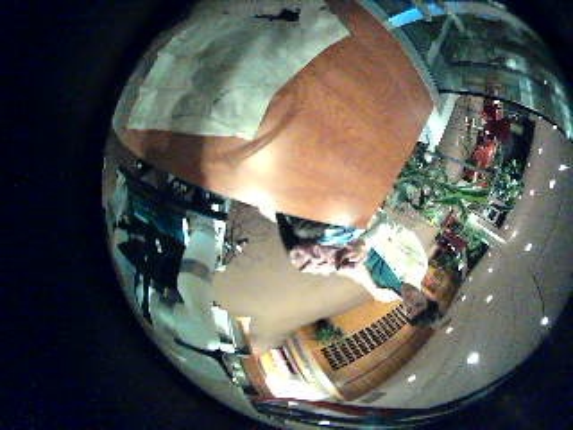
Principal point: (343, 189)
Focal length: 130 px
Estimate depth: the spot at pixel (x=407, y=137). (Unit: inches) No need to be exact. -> 17 inches
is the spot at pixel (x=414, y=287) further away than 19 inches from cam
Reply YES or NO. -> YES
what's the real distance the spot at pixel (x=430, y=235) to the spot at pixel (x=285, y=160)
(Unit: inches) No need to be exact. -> 172 inches
